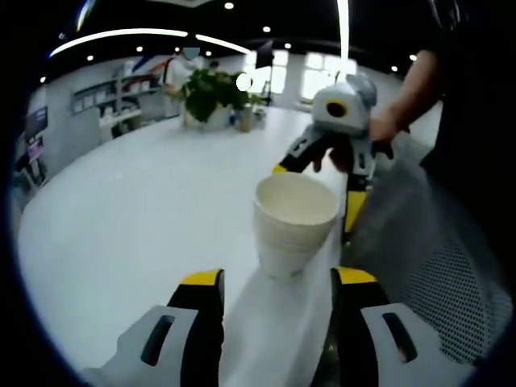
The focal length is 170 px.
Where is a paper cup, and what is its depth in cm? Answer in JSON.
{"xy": [296, 209], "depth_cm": 15.7}
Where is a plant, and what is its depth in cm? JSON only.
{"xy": [208, 89], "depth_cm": 52.7}
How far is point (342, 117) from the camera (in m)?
0.176
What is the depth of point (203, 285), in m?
0.079
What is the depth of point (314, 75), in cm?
408.8
